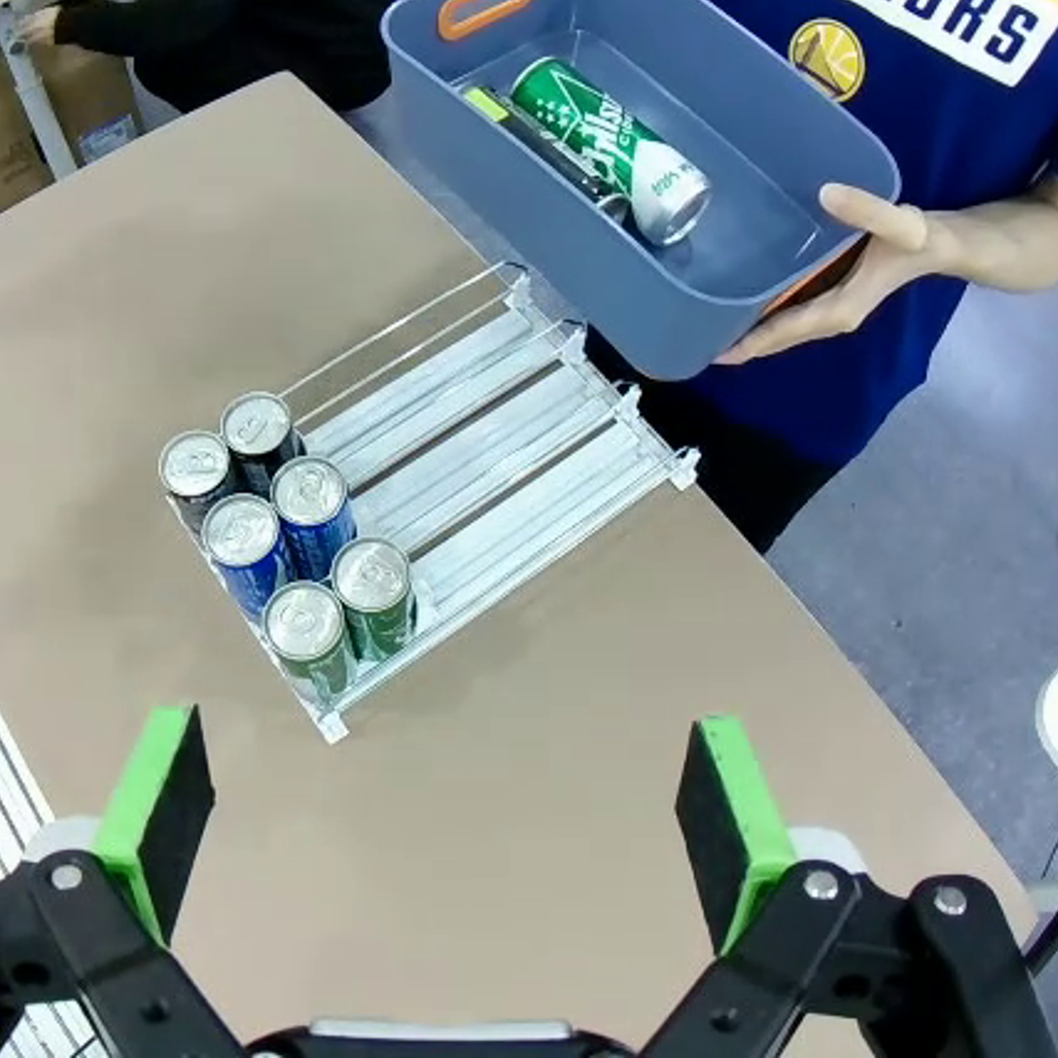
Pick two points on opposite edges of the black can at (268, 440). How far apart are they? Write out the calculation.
Real size ≈ 4.8 cm
Edge pixels: (234, 456), (295, 429)
Apparent size = sqrt((295 - 234)^2 + (456 - 429)^2) = 67 px
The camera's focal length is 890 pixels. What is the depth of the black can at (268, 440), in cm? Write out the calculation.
Depth = focal length * real size / apparent size = 890 * 4.8 / 67 = 63.8 cm
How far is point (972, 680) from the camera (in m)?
1.60
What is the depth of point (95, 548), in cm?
72.5
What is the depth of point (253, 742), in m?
0.66
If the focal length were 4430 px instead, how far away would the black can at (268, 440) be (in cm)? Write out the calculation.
Depth = focal length * real size / apparent size = 4430 * 4.8 / 67 = 317.4 cm
